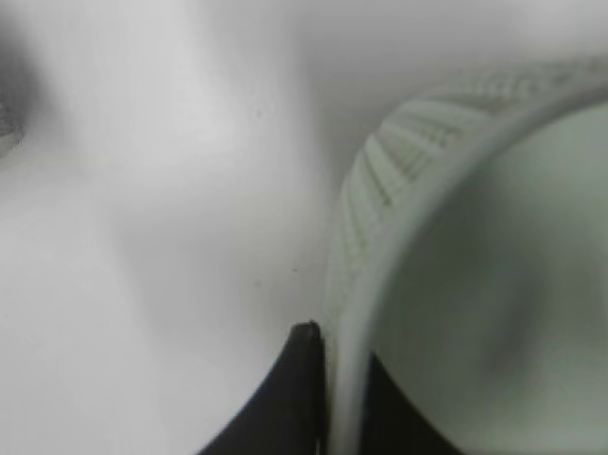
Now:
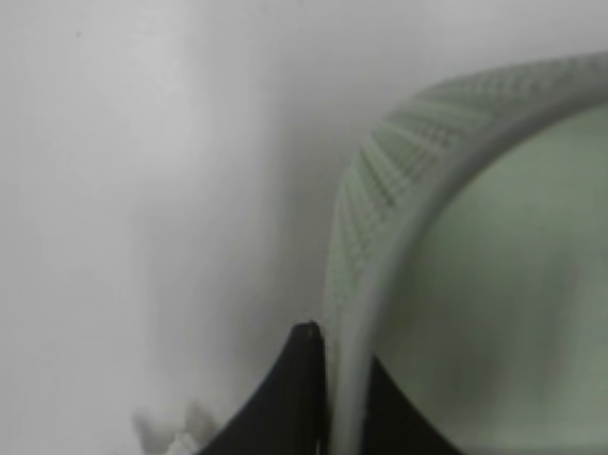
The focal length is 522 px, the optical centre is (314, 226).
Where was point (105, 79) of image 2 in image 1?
[113, 397]
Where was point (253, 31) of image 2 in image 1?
[251, 321]
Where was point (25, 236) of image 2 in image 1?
out of view
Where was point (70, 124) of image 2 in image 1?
[90, 442]
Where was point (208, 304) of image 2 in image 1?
out of view
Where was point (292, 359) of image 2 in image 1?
on the gripper
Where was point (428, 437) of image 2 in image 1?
on the gripper
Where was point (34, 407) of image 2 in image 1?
out of view
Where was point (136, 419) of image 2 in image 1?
out of view
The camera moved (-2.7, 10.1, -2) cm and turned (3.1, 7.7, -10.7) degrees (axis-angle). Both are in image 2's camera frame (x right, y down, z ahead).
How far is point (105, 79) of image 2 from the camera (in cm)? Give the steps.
In image 1: (113, 397)
Lens distortion: small
Corrected for the turn = (113, 397) rotated by (-3.1, -7.7, 10.7) degrees = (-11, 391)
Shift in y = 391 - 79 = 312 px
Pixels from centre = 391 - 226 = 165 px
Depth = (focal length * move down - pixels from centre * move ahead) / shift = (522 * 10.1 - 165 * (-2)) / 312 = (5272.2 - (-330)) / 312 = 5602.2 / 312 = 18.0 cm
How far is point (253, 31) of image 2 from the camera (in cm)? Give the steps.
In image 1: (251, 321)
Lens distortion: small
Corrected for the turn = (251, 321) rotated by (-3.1, -7.7, 10.7) degrees = (157, 333)
Shift in y = 333 - 31 = 302 px
Pixels from centre = 333 - 226 = 107 px
Depth = (focal length * move down - pixels from centre * move ahead) / shift = (522 * 10.1 - 107 * (-2)) / 302 = (5272.2 - (-214)) / 302 = 5486.2 / 302 = 18.2 cm
